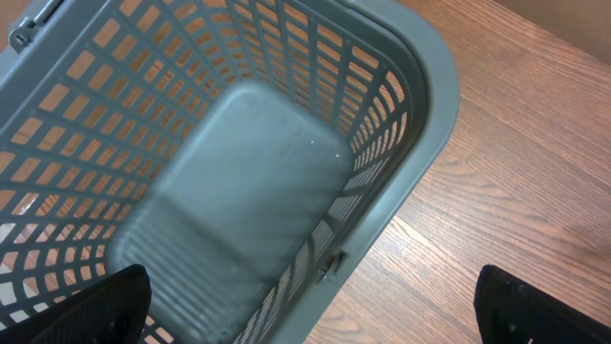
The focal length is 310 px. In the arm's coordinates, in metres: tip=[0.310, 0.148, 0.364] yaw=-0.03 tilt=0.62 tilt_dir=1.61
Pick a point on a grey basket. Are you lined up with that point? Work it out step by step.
Grey basket: at (277, 101)
Spot straight below the gripper: (317, 235)
Offset right in the image ≈ -0.062 m
Offset up in the image ≈ 0.199 m
Image right, in the arm's axes = (cos(yaw), sin(yaw)) = (cos(-0.03), sin(-0.03)) = (1.000, -0.030)
Image up, in the arm's axes = (-sin(yaw), cos(yaw)) = (0.030, 1.000)
Move = offset right * image right + offset up * image up = -0.062 * (1.000, -0.030) + 0.199 * (0.030, 1.000) = (-0.056, 0.201) m
Target = tip + move = (0.310, 0.148) + (-0.056, 0.201) = (0.254, 0.349) m
Length of the move = sqrt((-0.056)^2 + 0.201^2) = 0.209 m
Lined up (within 0.02 m)? 0.209 >= 0.02, so no
